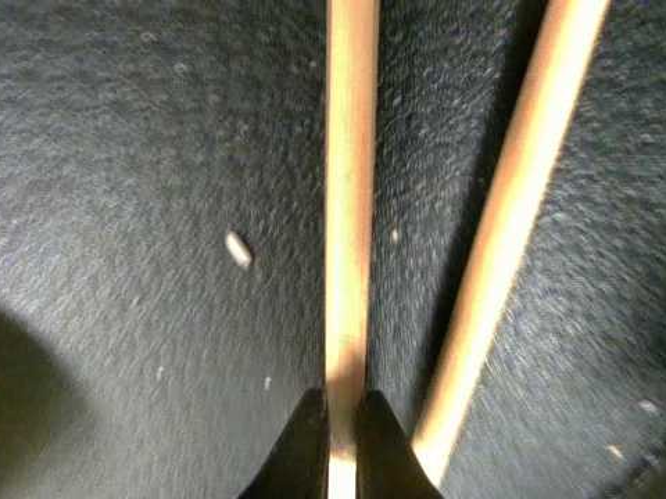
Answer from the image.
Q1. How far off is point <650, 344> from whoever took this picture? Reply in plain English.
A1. It's 95 mm away.

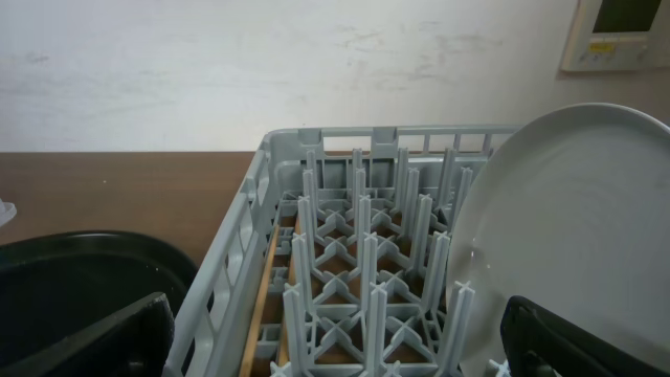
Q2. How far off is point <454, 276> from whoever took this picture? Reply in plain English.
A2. It's 275 mm away.

